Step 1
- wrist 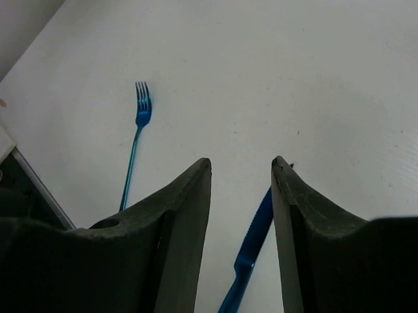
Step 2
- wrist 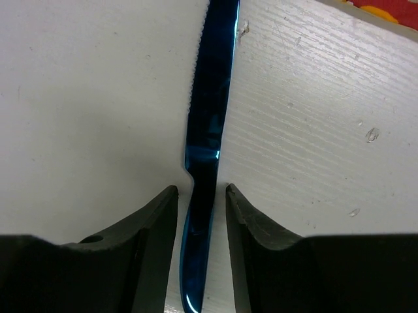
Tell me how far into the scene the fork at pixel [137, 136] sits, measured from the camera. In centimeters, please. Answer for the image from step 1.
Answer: Approximately 40.4 cm.
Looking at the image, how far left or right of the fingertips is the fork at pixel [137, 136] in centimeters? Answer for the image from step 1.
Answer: Estimate: 14.1 cm to the left.
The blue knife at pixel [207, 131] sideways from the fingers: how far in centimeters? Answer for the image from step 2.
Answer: Best guess: 0.4 cm to the right.
